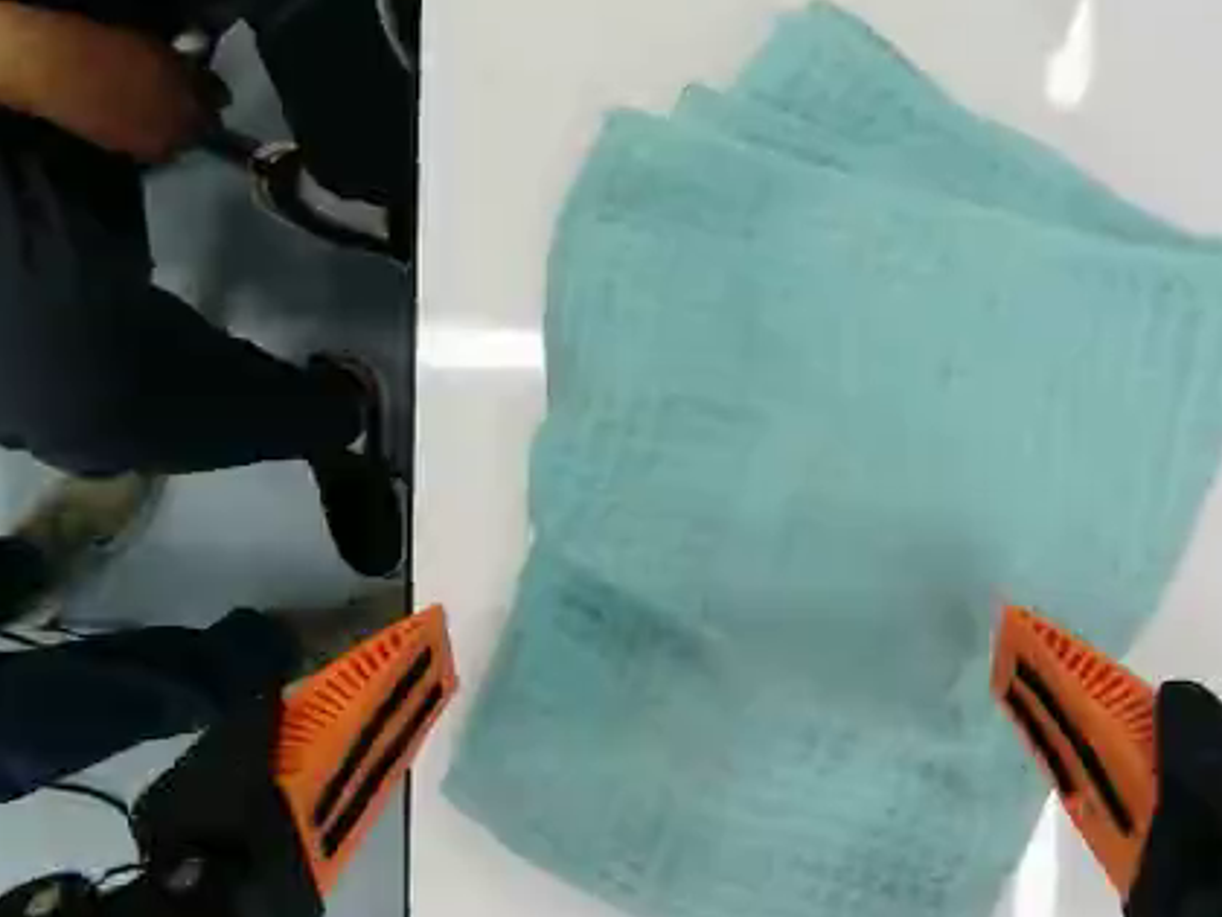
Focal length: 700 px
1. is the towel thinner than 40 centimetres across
Yes
